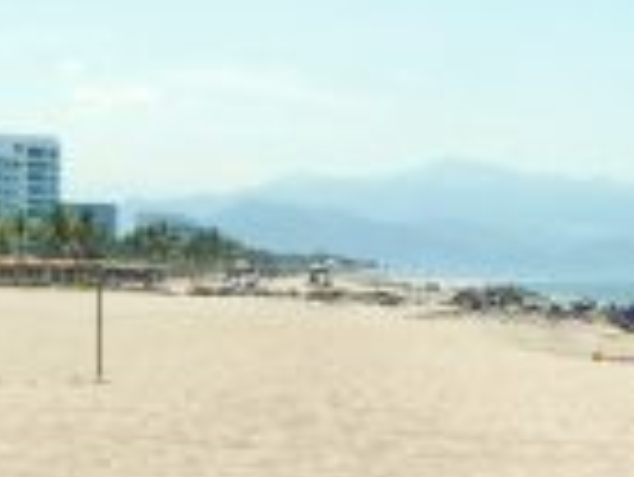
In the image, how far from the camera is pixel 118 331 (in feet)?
160

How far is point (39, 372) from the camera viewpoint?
3028cm

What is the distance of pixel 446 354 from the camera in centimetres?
4294

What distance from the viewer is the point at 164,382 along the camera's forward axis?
93.7 ft
